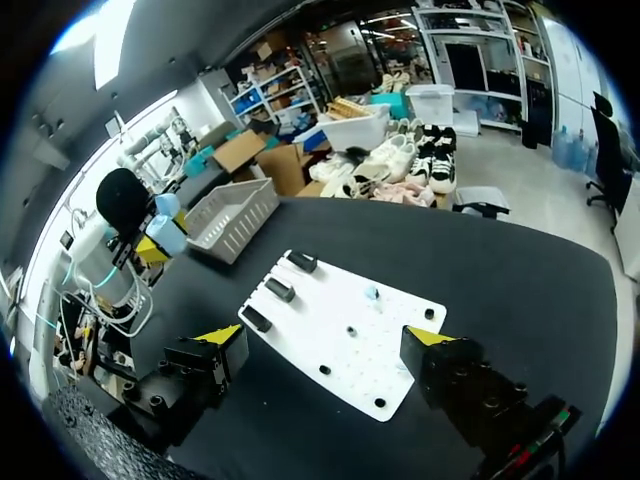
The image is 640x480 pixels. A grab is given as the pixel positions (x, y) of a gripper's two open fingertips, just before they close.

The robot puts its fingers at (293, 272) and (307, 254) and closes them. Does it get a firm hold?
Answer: Yes

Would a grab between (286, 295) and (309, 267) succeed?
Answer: No

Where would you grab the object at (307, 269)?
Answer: [[297, 274], [311, 256]]

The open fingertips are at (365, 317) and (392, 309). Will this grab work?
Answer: No

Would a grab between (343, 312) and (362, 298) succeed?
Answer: No

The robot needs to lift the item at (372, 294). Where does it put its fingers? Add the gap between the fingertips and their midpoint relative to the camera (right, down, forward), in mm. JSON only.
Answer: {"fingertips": [[361, 304], [386, 294]], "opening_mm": 35, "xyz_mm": [65, 64, 268]}

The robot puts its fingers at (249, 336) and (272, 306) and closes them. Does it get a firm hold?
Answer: Yes

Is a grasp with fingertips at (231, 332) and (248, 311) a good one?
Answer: No

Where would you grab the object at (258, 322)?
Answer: [[251, 330], [267, 310]]

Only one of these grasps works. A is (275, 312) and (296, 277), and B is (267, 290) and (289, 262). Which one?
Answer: A

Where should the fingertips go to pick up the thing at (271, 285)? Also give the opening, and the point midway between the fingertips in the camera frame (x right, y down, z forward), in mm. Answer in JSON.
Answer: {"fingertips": [[276, 303], [291, 283]], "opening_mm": 42, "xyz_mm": [-66, 69, 333]}

